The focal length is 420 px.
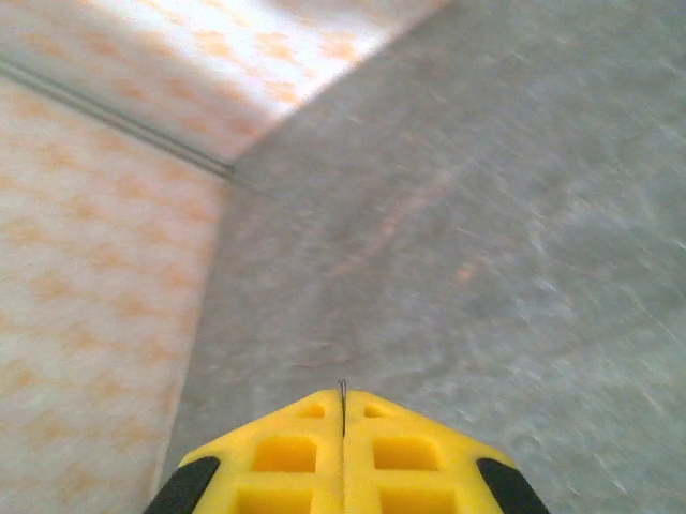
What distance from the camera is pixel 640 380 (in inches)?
9.11

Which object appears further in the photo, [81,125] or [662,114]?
[81,125]

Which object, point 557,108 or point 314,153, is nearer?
point 557,108

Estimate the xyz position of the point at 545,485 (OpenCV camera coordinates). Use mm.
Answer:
(119, 140, 250)

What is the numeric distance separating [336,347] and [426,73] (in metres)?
0.32

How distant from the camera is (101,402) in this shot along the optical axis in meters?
0.70

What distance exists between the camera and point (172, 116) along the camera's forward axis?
30.85 inches

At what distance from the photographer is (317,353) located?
450mm

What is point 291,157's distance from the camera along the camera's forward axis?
654 millimetres

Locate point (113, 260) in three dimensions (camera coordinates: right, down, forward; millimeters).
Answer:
(-421, 13, 748)

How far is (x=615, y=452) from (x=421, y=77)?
1.307ft

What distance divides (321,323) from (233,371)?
191 millimetres

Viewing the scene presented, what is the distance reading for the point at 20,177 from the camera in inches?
26.65

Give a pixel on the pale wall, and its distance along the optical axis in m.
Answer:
(214, 32), 0.586 m

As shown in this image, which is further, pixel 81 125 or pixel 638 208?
pixel 81 125

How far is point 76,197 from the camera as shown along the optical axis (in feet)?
2.38

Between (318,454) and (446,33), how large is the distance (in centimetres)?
49.9

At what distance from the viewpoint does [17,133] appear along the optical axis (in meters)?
0.68
